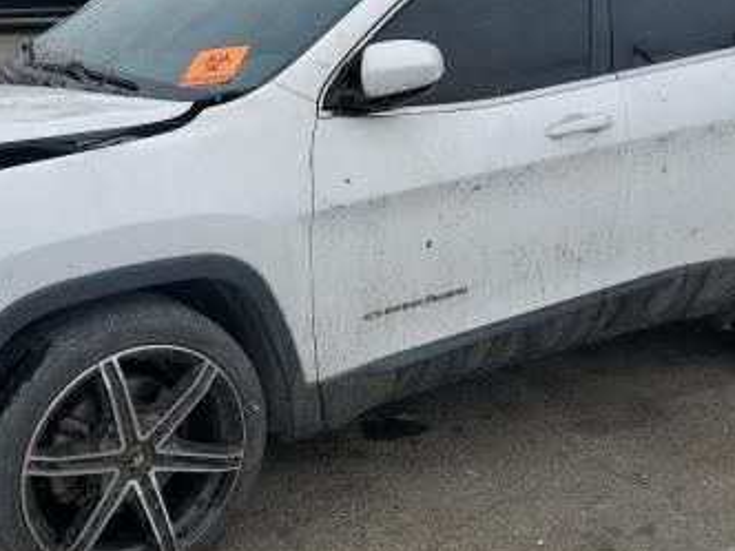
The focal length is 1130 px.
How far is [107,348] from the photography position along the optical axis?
259 cm

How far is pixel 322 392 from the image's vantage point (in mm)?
3055

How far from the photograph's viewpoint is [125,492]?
9.01ft

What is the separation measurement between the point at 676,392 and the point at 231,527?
6.06 ft

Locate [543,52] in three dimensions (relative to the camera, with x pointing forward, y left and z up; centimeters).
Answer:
(340, -52, 67)

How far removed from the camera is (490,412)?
399 cm

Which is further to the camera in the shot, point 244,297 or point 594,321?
point 594,321

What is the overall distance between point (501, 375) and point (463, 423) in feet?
1.53

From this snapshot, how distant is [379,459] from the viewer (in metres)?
3.61

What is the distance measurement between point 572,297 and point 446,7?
97 cm

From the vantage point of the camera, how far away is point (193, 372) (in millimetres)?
2781

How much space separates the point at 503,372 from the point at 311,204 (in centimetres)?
169

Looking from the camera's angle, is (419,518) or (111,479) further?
(419,518)

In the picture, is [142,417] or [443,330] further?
[443,330]

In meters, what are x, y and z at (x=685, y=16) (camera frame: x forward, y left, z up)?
(3.77, -1.04, 0.85)

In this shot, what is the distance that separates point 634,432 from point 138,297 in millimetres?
1916

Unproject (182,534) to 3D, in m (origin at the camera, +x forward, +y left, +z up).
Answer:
(2.90, 0.47, -0.66)

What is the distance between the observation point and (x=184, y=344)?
8.92 feet

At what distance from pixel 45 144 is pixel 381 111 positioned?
897 millimetres

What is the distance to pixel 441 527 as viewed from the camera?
3.24 metres

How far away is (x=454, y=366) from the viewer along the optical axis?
3.33m
